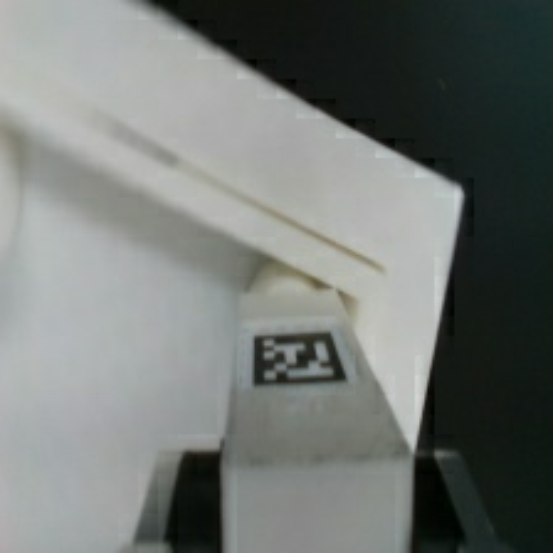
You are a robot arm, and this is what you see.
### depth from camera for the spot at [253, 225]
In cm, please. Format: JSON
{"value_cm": 12.0}

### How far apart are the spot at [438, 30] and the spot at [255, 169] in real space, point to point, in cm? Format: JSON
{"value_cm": 7.9}

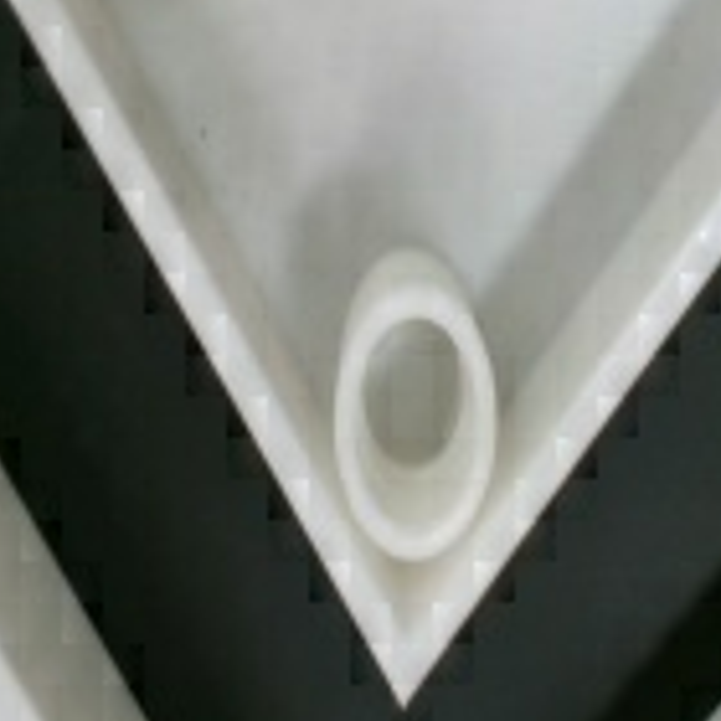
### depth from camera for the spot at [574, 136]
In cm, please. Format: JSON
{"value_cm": 18.0}

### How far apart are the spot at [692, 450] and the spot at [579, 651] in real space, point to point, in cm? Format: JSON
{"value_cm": 3.9}

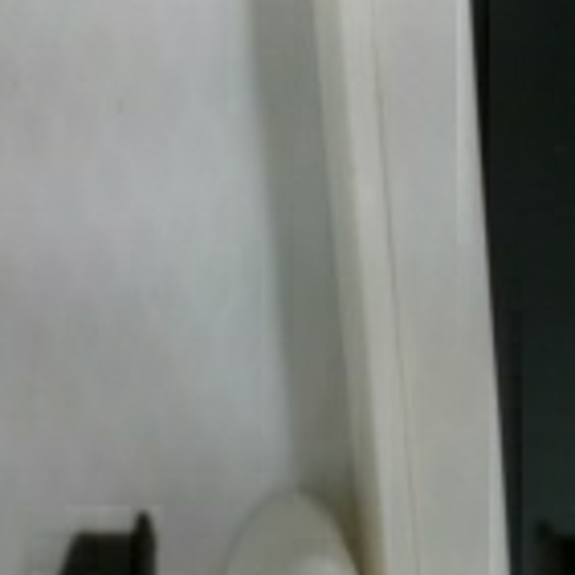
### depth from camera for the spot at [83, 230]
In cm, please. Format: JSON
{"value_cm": 14.5}

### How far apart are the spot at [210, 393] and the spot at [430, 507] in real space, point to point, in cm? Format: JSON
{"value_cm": 5.2}

